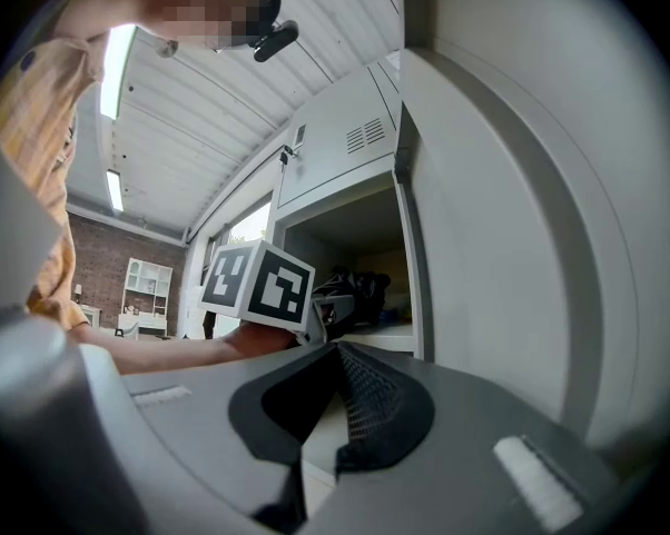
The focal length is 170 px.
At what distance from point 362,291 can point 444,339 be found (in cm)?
18.6

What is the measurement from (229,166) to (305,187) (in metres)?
2.242

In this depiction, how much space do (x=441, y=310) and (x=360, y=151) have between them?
246mm

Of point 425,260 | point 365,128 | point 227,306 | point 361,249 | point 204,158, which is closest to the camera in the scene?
point 227,306

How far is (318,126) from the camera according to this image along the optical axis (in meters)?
0.315

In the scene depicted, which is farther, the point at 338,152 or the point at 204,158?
the point at 204,158

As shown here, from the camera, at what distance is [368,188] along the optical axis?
22.3 centimetres

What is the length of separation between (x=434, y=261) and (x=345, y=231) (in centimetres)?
30.7

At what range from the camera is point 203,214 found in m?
2.450

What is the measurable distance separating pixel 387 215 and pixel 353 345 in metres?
0.301

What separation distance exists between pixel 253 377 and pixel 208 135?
7.475 ft

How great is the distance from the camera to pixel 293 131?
1.264 feet

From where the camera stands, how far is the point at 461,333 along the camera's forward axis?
0.087 m

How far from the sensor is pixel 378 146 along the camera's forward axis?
0.209 meters

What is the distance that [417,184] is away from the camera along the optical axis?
0.495ft

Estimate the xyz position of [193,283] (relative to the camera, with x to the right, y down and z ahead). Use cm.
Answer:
(-268.4, 32.0, 263.9)

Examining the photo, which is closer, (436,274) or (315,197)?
(436,274)

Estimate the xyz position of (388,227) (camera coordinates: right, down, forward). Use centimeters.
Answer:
(13.3, -9.8, 39.5)

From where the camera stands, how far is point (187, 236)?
3122 mm

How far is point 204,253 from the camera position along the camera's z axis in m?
2.872

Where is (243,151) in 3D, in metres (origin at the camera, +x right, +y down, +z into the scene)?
(-1.067, -1.325, 1.555)

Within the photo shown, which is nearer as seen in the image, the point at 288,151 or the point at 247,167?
the point at 288,151

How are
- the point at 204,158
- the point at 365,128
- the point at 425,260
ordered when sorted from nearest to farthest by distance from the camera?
the point at 425,260 → the point at 365,128 → the point at 204,158
